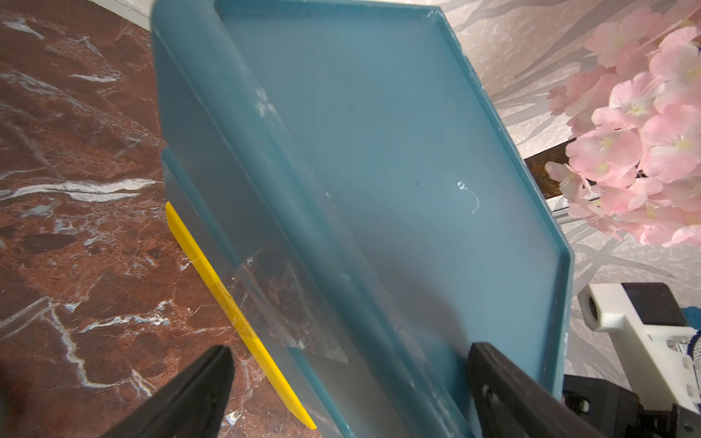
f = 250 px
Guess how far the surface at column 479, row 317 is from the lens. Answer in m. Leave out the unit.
0.110

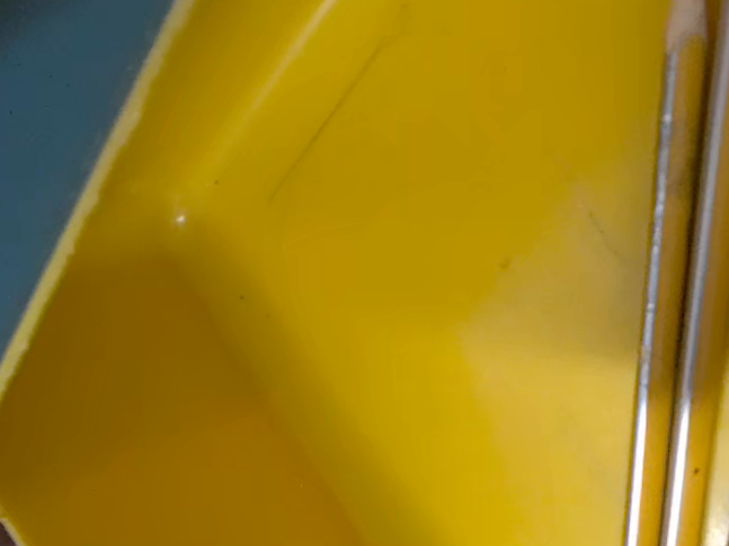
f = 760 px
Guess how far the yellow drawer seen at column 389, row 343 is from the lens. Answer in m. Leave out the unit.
0.168

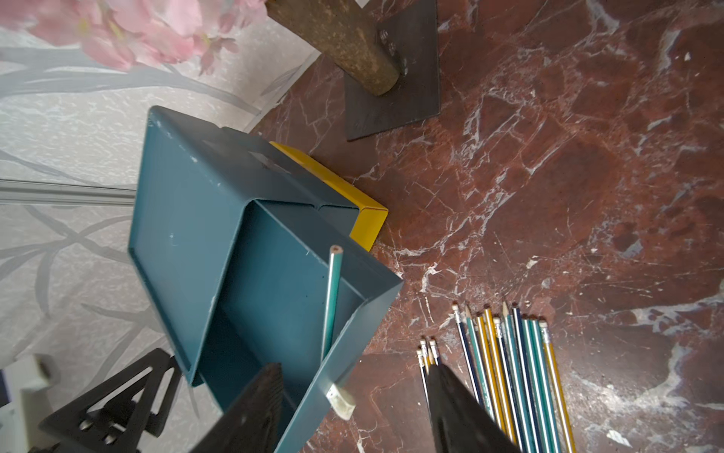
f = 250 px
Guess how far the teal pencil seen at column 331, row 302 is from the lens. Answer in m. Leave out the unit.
0.143

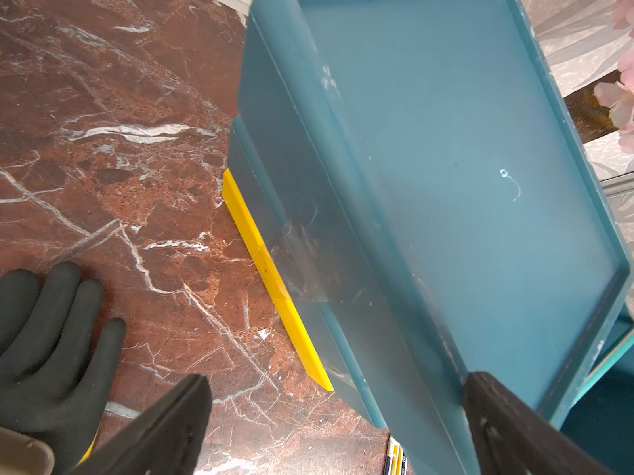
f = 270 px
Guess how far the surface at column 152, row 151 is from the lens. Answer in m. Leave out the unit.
0.284

